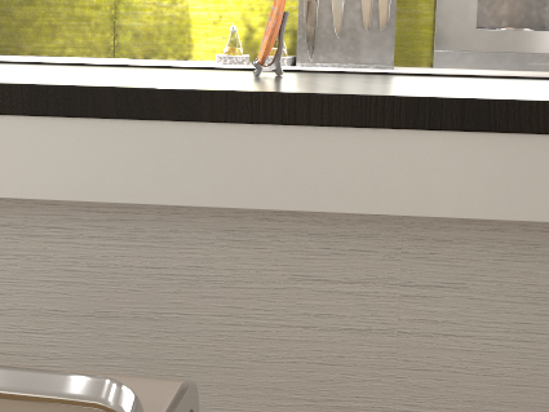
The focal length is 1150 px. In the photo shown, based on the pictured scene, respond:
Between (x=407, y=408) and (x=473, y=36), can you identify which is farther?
(x=473, y=36)

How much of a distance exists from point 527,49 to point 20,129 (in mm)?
2154

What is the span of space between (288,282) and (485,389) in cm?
41

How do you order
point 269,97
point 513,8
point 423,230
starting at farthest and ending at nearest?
1. point 513,8
2. point 423,230
3. point 269,97

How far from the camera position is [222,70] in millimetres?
2490

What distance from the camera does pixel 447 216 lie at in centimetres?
191

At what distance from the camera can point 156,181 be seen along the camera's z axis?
75.1 inches

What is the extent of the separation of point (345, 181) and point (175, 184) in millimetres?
281

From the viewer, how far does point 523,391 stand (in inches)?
85.4

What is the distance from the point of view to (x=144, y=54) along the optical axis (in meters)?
3.68

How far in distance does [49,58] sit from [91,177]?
175 cm

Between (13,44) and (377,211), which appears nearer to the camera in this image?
(377,211)

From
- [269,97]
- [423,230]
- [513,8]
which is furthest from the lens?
[513,8]

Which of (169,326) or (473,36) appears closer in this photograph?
(169,326)

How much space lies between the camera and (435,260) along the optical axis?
2.13 m

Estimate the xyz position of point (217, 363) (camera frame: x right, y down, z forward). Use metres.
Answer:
(-0.11, 0.29, 2.17)

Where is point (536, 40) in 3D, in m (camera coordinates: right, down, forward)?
(0.81, -0.52, 3.64)

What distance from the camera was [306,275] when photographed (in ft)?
7.02

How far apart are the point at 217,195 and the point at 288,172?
0.41ft

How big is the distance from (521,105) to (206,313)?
70cm

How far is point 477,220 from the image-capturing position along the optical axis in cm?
212

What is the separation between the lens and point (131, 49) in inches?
145

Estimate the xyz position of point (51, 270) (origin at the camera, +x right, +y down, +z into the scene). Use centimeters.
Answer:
(-42, 12, 215)
